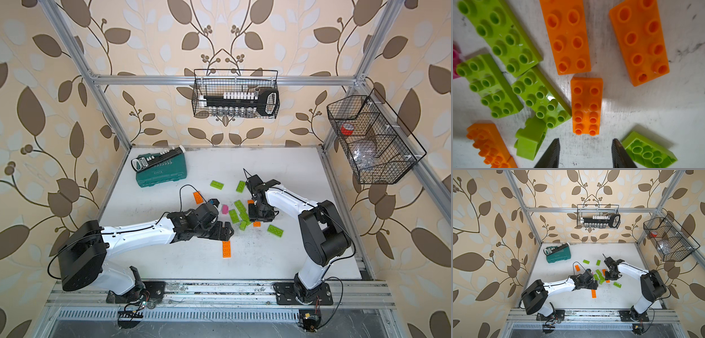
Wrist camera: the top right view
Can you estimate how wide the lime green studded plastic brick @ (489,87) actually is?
roughly 3.4 centimetres

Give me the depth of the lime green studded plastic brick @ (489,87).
roughly 10.1 centimetres

